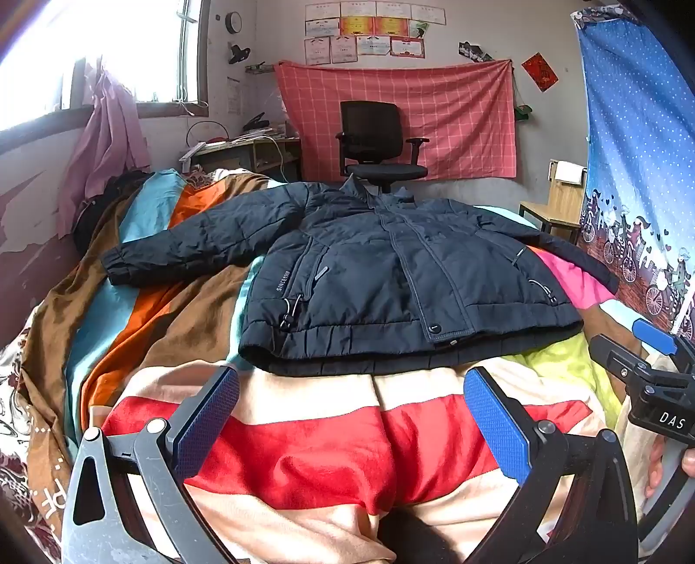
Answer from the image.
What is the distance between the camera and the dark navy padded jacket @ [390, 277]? 36.2 centimetres
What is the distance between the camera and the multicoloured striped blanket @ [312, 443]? 21.9 centimetres
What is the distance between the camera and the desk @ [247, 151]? 92.0 centimetres
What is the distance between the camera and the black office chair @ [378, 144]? 162.8 centimetres
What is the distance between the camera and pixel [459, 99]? 150.6 centimetres
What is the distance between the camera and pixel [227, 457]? 17.1 centimetres
